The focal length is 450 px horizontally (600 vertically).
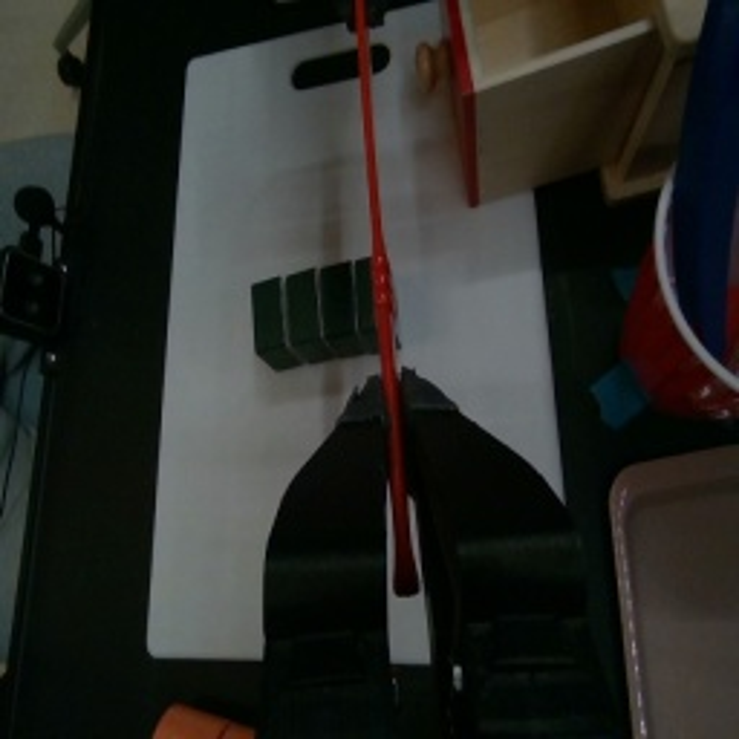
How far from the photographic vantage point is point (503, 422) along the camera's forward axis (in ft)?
0.82

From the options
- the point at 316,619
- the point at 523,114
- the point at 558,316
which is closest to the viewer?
the point at 316,619

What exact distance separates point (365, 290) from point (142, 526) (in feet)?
0.58

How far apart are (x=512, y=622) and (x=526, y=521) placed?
13 mm

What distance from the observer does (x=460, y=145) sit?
26.9 cm

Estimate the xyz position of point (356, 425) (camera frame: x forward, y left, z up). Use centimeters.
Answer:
(11.2, 0.4, -1.0)

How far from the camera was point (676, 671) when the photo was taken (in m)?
0.22

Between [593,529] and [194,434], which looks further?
[194,434]

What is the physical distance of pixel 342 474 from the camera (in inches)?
3.64

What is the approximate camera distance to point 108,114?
1.083 feet

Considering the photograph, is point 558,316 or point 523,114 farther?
point 558,316

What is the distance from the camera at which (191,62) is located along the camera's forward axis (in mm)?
324

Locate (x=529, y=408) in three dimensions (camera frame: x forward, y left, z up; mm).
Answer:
(248, -86, -16)

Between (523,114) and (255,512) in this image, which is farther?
(255,512)

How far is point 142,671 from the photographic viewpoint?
0.875 feet

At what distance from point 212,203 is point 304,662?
0.28 meters

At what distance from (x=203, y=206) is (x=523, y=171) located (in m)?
0.21

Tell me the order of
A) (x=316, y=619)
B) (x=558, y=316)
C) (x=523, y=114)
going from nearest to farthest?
(x=316, y=619) → (x=523, y=114) → (x=558, y=316)

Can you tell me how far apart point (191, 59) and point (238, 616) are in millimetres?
288

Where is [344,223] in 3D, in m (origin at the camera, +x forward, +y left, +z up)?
(0.283, 0.017, 0.069)

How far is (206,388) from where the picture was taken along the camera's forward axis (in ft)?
0.94

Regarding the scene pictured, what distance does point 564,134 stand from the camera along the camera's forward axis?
0.739 feet

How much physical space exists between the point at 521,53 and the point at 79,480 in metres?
0.35
